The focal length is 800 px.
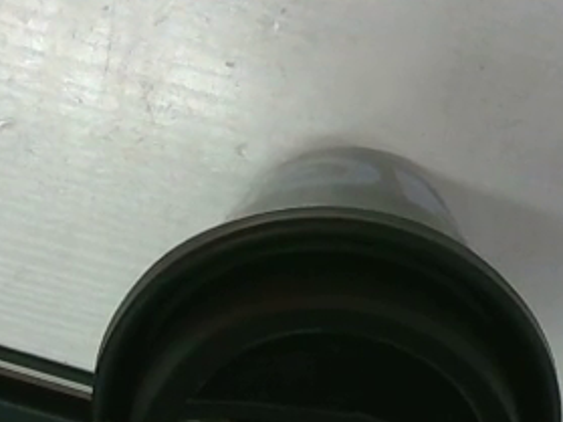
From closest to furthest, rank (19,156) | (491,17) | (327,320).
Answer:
(327,320), (491,17), (19,156)

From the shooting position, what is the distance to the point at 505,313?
5.20 inches

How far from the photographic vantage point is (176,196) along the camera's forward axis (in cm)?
23.9

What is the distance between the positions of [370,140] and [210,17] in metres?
0.054

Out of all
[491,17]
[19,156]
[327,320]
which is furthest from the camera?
[19,156]

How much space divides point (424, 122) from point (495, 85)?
0.021 metres

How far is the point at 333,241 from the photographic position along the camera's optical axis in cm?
13.2

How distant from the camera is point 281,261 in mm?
132

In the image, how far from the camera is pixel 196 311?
130 millimetres

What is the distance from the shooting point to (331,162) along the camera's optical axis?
0.694ft

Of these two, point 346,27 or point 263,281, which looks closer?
point 263,281

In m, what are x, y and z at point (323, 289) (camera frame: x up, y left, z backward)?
(-0.013, -0.007, -0.125)

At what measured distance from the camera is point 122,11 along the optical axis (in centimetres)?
22.1

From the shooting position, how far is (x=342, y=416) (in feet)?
0.418

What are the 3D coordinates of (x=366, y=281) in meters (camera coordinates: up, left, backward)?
(-0.011, -0.014, -0.127)

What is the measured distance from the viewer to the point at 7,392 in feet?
0.894

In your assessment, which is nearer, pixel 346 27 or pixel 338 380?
pixel 338 380

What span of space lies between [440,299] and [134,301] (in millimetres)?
52

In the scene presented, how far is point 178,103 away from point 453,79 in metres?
0.076

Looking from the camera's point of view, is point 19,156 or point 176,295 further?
point 19,156

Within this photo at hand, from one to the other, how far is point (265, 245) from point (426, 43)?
105 mm

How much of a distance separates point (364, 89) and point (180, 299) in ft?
0.347

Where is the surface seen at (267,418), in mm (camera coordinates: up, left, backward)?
(-34, 2, -128)
